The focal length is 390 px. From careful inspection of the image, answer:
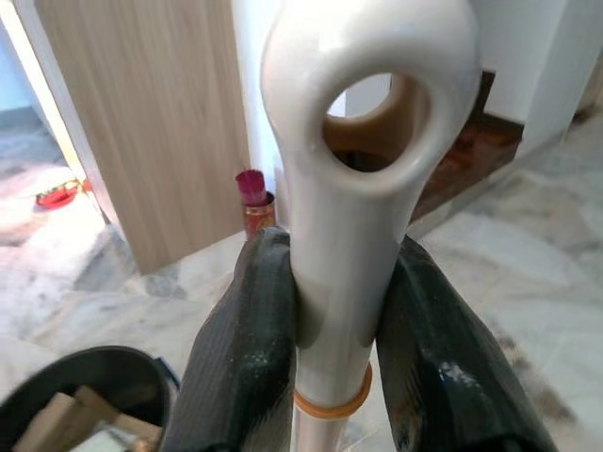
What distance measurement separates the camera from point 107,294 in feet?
3.72

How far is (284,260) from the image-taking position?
7.7cm

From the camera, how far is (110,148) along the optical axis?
3.144ft

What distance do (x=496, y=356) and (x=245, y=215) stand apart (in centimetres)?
108.0

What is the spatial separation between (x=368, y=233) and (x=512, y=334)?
1.08 metres

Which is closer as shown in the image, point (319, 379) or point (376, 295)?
point (376, 295)

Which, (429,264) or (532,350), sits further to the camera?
(532,350)

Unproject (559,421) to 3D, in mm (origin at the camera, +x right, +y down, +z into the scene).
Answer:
(533, 414, 814)

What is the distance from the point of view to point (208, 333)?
0.207 feet

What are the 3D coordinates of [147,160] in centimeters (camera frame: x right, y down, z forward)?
(-43.1, -17.7, 102.9)

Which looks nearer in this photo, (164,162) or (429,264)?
(429,264)

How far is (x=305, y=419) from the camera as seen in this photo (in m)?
0.11

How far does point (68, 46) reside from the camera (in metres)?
0.83

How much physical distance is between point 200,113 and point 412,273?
1086mm

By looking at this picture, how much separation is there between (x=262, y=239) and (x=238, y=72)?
1101 millimetres

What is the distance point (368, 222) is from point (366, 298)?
19mm

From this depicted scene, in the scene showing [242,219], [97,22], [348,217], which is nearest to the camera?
[348,217]

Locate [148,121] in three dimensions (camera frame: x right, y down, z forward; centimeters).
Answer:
(-41.0, -27.1, 98.3)

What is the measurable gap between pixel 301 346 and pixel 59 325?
1.20 m

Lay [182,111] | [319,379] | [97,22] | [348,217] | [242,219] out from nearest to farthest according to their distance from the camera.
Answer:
[348,217], [319,379], [97,22], [182,111], [242,219]

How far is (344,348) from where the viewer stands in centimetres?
8.5

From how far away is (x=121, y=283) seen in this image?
116.5cm

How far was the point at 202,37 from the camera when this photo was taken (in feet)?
3.18
